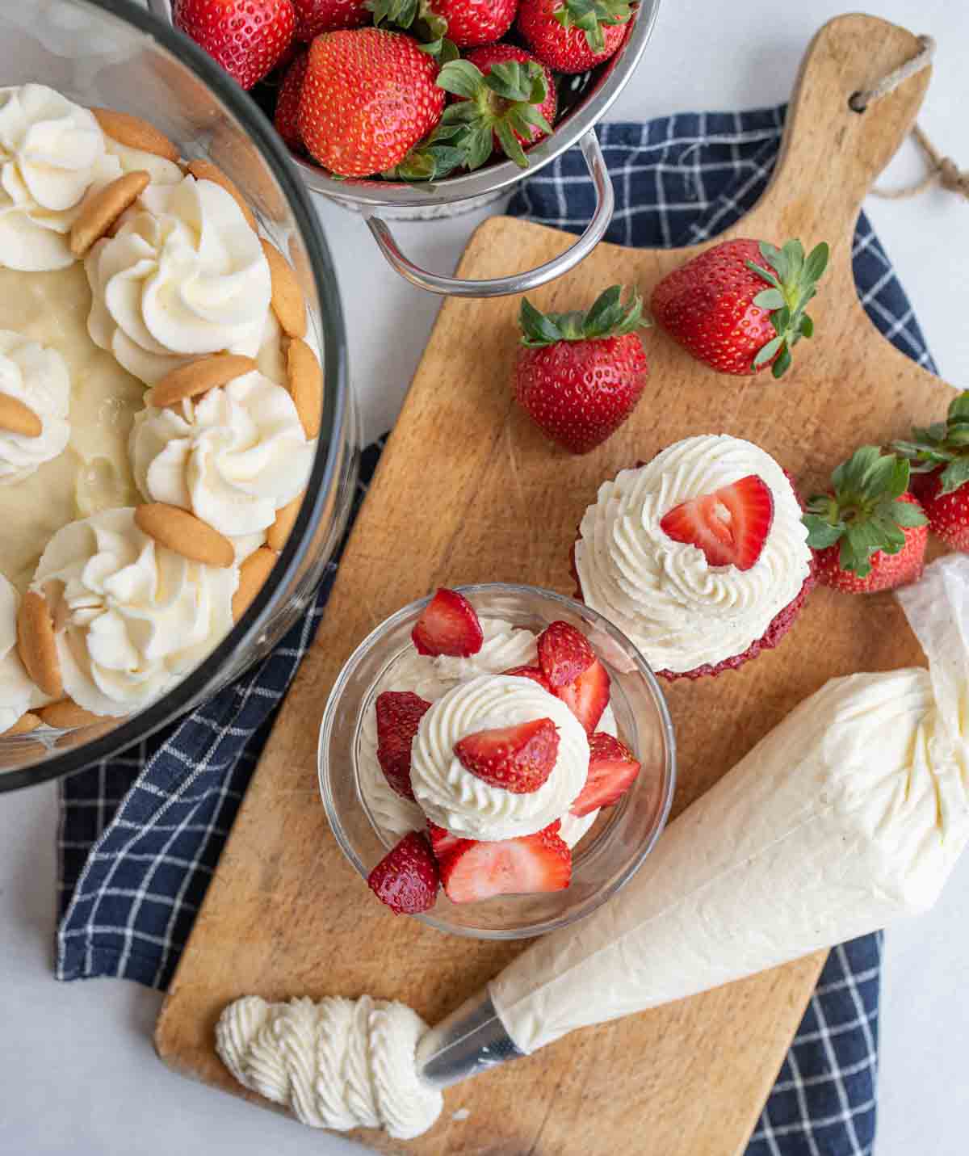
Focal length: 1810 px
- How wide does the frosted cupcake measure?
A. 4.2 centimeters
B. 2.7 centimeters
C. 6.4 centimeters
- C
- Can you tell whether the whole strawberry @ (741, 303) is broader than 2 centimeters?
A. No
B. Yes
- B
- What's the span of the sliced strawberry half @ (507, 867) along its longest direction?
A. 1.9 centimeters
B. 3.5 centimeters
- B
- Jaw opening for the glass dessert cup @ (598, 842)?
A. 4.9 centimeters
B. 10.0 centimeters
- B
- I'd like to know the width of the cream rosette @ (128, 611).
A. 4.8 centimeters
B. 2.8 centimeters
- A
